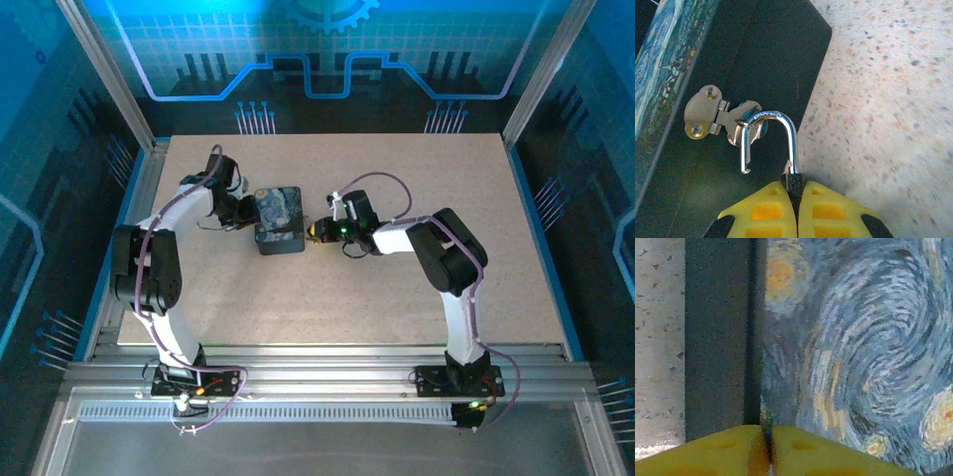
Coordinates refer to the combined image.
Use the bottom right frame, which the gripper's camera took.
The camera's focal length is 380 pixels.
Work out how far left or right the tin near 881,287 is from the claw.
Right by 3.0 centimeters.
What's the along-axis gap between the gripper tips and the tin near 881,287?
1.8 centimeters.
